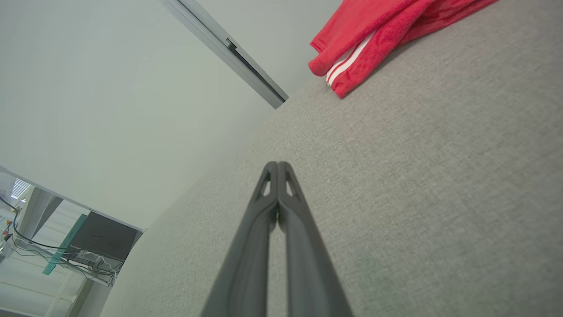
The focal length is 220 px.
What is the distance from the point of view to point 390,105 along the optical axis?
20.7 cm

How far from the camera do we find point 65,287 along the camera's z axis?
2148 millimetres

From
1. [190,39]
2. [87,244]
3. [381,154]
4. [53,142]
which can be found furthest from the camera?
[87,244]

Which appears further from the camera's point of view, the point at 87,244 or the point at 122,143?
the point at 87,244

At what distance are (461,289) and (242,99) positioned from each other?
2.303 feet

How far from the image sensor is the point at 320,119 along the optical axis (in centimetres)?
27.6

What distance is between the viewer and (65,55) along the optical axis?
60.2 cm

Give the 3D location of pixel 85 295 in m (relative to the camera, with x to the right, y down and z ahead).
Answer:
(-2.131, 1.519, 2.246)

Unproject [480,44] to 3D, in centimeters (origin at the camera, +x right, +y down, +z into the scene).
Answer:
(17.3, -9.7, 17.7)

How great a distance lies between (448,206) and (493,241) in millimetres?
28

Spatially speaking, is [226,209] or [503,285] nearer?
[503,285]

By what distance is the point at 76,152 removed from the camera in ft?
2.687

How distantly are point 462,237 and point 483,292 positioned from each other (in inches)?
1.10

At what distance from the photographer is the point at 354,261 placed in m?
0.152

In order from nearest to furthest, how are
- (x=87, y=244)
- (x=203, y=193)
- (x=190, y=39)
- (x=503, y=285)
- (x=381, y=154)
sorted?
(x=503, y=285), (x=381, y=154), (x=203, y=193), (x=190, y=39), (x=87, y=244)

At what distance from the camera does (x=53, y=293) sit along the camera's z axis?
2017mm

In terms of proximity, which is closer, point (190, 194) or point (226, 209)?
point (226, 209)

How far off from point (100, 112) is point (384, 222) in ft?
2.999

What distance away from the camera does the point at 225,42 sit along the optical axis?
620 mm

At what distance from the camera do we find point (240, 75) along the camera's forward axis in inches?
26.52

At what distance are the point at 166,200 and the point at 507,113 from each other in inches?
44.76

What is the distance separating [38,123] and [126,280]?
69.9cm

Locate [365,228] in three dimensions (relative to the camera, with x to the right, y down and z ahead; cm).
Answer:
(6.4, 5.3, 15.8)
